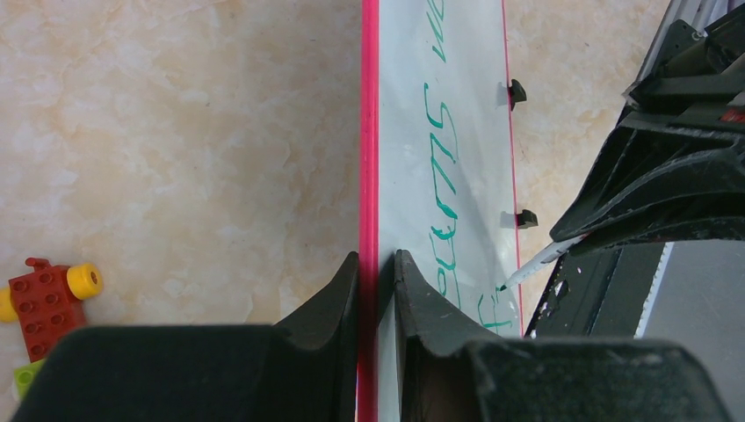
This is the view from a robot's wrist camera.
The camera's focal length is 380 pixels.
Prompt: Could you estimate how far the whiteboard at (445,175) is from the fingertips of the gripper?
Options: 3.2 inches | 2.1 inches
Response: 3.2 inches

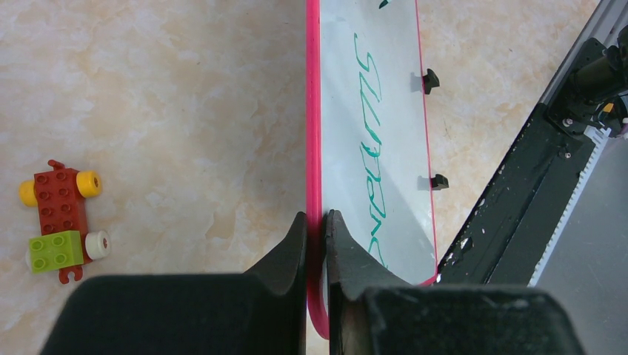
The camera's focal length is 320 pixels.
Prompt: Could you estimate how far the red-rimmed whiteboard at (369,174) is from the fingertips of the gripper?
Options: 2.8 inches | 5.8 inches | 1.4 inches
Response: 2.8 inches

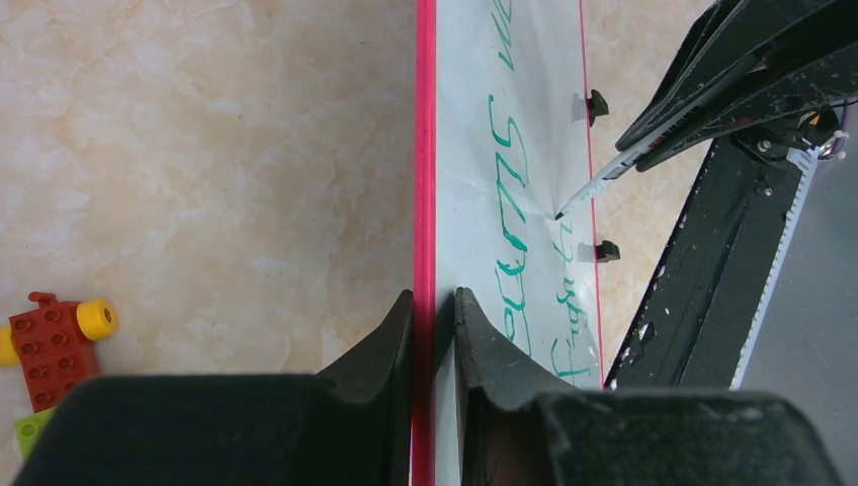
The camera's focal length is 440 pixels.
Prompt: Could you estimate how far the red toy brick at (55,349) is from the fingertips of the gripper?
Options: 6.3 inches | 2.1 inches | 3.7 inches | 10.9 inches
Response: 10.9 inches

